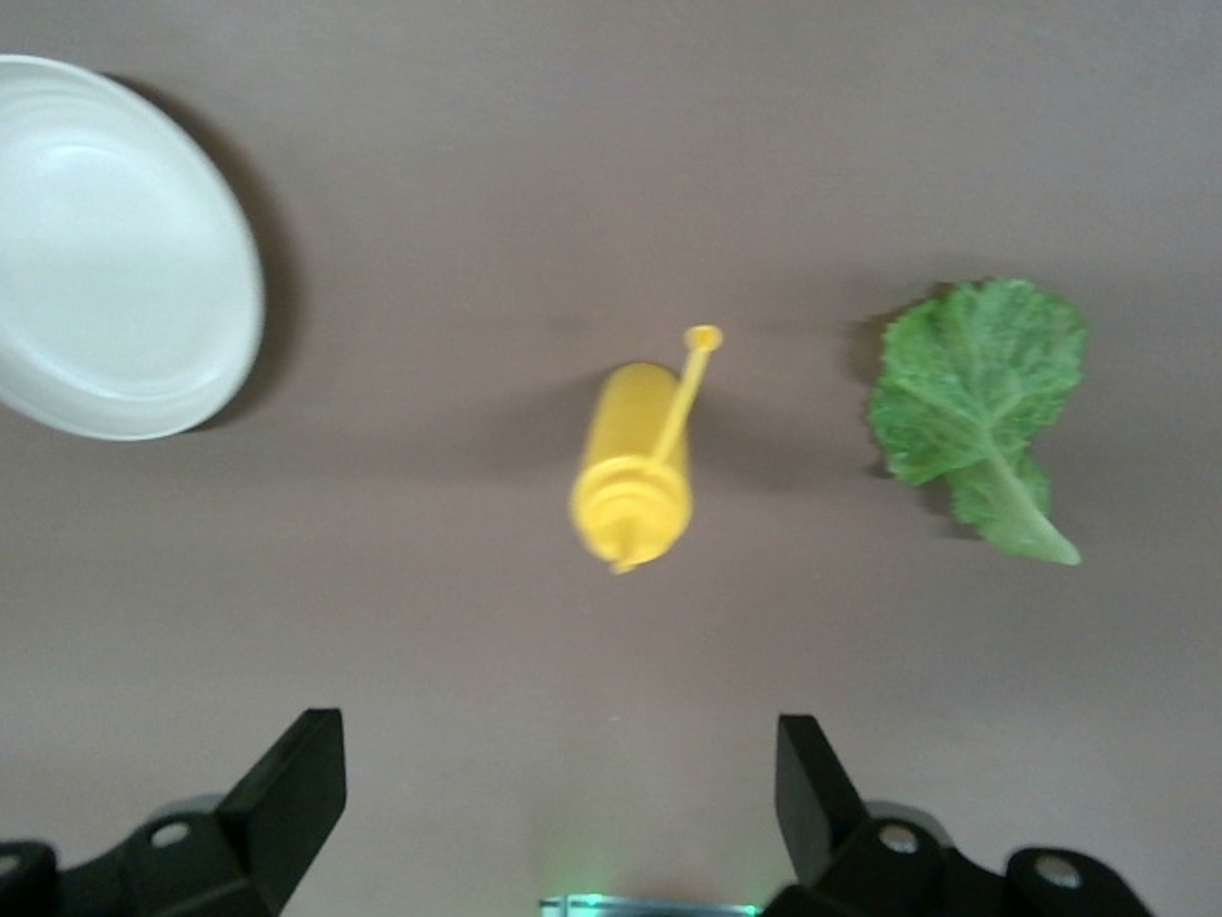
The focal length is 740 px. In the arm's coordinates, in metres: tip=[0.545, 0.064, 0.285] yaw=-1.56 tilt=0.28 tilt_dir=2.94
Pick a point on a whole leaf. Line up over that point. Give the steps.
Whole leaf: at (978, 402)
Going straight down, the gripper lands at: (606, 471)
Gap right in the picture ≈ 0.194 m
Gap up in the picture ≈ -0.005 m, ignoring height (the point only appears above the landing spot because of the viewpoint)
Picture right, in the arm's axes = (cos(yaw), sin(yaw)) = (cos(-1.56), sin(-1.56)) = (0.011, -1.000)
Picture up, in the arm's axes = (-sin(yaw), cos(yaw)) = (1.000, 0.011)
Move = gap right × picture right + gap up × picture up = 0.194 × (0.011, -1.000) + (-0.005) × (1.000, 0.011) = (-0.003, -0.194) m
Target = tip + move = (0.545, 0.064) + (-0.003, -0.194) = (0.542, -0.130) m
Length of the move = √((-0.003)² + (-0.194)²) = 0.194 m
Lined up to begin with (within 0.02 m)? 0.194 ≥ 0.02, so no
